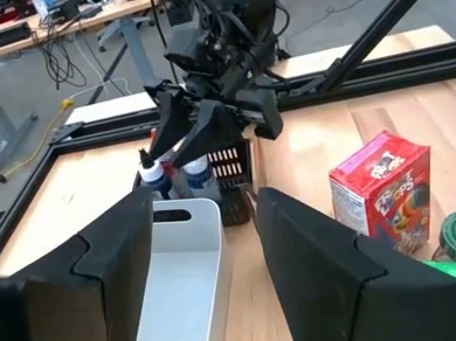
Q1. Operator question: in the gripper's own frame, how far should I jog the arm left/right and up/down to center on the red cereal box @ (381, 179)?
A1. 6.1 in right, 2.9 in down

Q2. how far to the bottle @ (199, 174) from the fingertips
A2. About 13.0 in

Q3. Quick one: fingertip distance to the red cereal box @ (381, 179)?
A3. About 9.6 in

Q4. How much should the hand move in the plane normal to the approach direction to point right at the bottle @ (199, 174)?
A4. 0.8 in right, 5.1 in down

